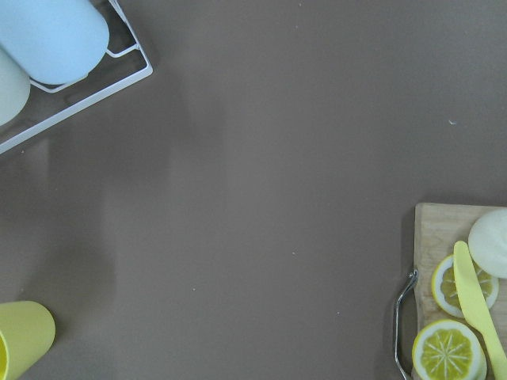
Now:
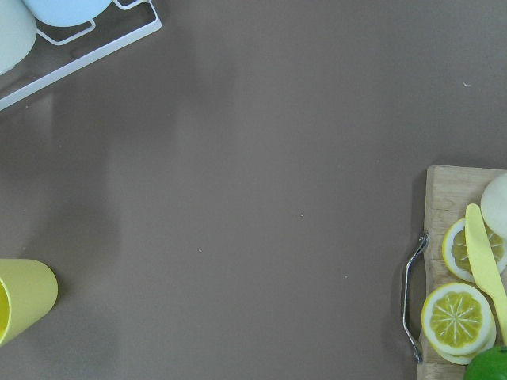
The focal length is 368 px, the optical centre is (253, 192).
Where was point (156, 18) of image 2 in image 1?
[147, 65]
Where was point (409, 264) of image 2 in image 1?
[399, 300]
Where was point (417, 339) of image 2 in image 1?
[409, 374]
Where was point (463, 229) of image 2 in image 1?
[451, 266]
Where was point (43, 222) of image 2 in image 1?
[40, 265]
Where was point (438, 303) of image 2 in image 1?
[428, 340]
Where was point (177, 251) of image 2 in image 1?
[172, 291]
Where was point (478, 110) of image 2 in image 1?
[463, 146]
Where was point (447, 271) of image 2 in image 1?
[437, 307]
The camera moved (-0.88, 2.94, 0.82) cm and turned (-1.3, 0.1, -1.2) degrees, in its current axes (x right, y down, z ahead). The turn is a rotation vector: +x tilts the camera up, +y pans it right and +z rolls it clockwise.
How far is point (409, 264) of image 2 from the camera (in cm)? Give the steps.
In image 1: (399, 300)
Lens distortion: small
Corrected for the turn = (399, 300) rotated by (1.3, -0.1, 1.2) degrees = (395, 294)
Shift in y = 294 - 264 = 30 px
Pixels from centre = 294 - 192 = 102 px
Depth = (focal length * move down - pixels from centre * move ahead) / shift = (368 * 2.94 - 102 * 0.82) / 30 = (1081.92 - 83.64) / 30 = 998.28 / 30 = 33.3 cm
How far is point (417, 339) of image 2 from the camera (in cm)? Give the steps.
In image 1: (409, 374)
Lens distortion: small
Corrected for the turn = (409, 374) rotated by (1.3, -0.1, 1.2) degrees = (403, 367)
Shift in y = 367 - 339 = 28 px
Pixels from centre = 367 - 192 = 175 px
Depth = (focal length * move down - pixels from centre * move ahead) / shift = (368 * 2.94 - 175 * 0.82) / 28 = (1081.92 - 143.5) / 28 = 938.42 / 28 = 33.5 cm
